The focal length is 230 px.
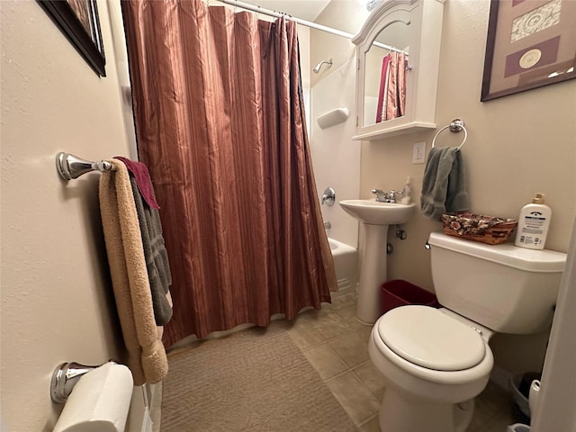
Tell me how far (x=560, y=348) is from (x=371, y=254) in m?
1.27

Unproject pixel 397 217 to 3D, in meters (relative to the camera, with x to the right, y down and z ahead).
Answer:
(0.65, 0.01, 1.37)

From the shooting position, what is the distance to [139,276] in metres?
0.55

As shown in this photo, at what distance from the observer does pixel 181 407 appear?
3.50 ft

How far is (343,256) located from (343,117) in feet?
3.73

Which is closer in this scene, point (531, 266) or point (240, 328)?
point (531, 266)

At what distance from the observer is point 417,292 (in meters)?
1.46

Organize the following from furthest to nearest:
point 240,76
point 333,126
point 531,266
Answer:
point 333,126 > point 240,76 > point 531,266

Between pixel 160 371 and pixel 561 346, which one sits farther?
pixel 160 371

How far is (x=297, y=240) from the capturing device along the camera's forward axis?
1621mm

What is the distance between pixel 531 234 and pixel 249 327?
1.56m

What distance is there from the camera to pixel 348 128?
1.89 m

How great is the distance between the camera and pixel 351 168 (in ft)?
6.28

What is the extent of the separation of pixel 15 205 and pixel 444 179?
4.61 feet

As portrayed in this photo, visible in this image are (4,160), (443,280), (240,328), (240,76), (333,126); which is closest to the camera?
(4,160)

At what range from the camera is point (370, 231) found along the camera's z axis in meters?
1.54

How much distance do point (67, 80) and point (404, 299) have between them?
5.85ft

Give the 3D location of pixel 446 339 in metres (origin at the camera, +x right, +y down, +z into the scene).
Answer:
(0.59, 0.46, 0.86)

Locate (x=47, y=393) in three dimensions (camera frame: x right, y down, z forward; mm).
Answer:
(-337, 248, 325)

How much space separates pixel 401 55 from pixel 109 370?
1752mm

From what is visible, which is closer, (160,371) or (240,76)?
(160,371)

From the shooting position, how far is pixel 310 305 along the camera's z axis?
170 cm

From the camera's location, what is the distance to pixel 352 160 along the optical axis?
1896 millimetres
